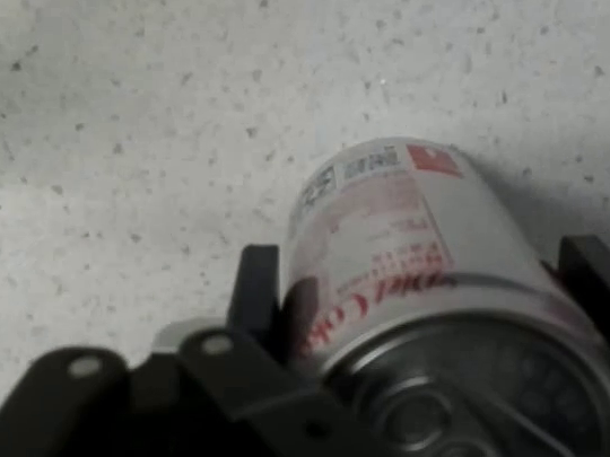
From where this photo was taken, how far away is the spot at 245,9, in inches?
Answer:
About 8.1 inches.
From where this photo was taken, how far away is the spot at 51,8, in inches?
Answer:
About 8.1 inches.
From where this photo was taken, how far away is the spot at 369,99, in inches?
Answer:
About 8.4 inches.
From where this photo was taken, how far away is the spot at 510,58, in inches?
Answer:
About 8.3 inches.
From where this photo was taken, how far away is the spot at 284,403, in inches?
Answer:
About 4.1 inches.
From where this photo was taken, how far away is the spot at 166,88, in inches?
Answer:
About 8.4 inches.
